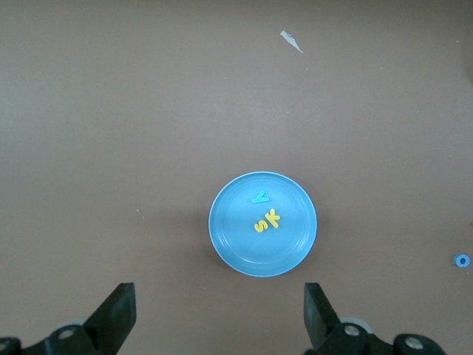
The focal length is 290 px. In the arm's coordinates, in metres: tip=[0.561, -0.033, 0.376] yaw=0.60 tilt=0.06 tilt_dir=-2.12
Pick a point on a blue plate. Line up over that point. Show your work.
Blue plate: pixel (263, 217)
Going straight down, the gripper lands at: (244, 191)
Error right in the picture ≈ 0.035 m
Error up in the picture ≈ -0.050 m
Picture right, in the arm's axes = (cos(yaw), sin(yaw)) = (cos(0.60), sin(0.60)) = (0.825, 0.565)
Picture up, in the arm's axes = (-sin(yaw), cos(yaw)) = (-0.565, 0.825)
Move = error right × picture right + error up × picture up = 0.035 × (0.825, 0.565) + (-0.050) × (-0.565, 0.825) = (0.057, -0.021) m
New position = tip + move = (0.561, -0.033) + (0.057, -0.021) = (0.618, -0.054) m
Length of the move = √(0.057² + (-0.021)²) = 0.061 m
Lined up to begin with (within 0.02 m)? 0.061 ≥ 0.02, so no
